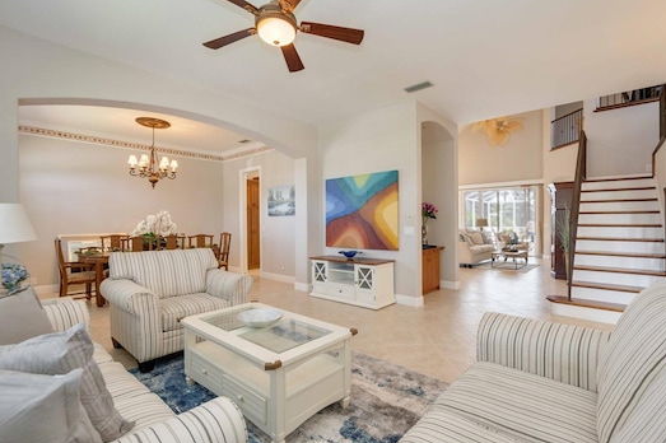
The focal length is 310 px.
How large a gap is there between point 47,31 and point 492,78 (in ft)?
14.0

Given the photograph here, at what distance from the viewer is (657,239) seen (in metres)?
3.78

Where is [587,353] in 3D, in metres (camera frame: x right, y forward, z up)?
(1.15, 1.34, -0.59)

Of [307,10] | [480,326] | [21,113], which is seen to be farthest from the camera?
[21,113]

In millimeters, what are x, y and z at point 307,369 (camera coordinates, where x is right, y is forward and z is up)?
(-147, 2004, -927)

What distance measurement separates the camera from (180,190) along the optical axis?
22.8ft

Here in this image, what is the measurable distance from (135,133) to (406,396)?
628cm

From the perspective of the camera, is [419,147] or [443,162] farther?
[443,162]

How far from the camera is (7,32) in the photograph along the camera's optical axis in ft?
9.25

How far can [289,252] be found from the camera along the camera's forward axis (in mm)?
6191

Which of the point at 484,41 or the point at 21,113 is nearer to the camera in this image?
the point at 484,41

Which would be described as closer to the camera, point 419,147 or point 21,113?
point 419,147

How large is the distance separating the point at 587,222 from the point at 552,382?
453cm

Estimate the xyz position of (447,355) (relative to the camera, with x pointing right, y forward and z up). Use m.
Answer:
(1.02, 2.70, -1.17)

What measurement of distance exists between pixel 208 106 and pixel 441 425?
4047 mm

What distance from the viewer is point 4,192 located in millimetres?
2813

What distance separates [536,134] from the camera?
28.9 ft

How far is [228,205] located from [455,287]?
17.2 ft

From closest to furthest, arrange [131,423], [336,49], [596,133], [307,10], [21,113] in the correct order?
[131,423], [307,10], [336,49], [21,113], [596,133]

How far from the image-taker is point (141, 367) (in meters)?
2.57

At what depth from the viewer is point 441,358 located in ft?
8.68

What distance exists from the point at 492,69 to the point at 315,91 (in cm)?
205

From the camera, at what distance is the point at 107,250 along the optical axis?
5254 millimetres
